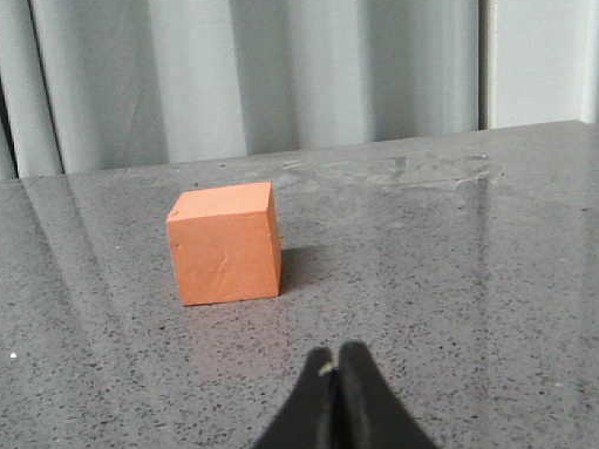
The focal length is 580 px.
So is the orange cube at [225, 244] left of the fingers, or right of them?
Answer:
left
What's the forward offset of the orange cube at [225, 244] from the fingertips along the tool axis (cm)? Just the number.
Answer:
23.0
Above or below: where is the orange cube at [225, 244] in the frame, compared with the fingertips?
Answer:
above
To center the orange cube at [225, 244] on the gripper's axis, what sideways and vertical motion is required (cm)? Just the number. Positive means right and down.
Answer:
-7.2, 6.1
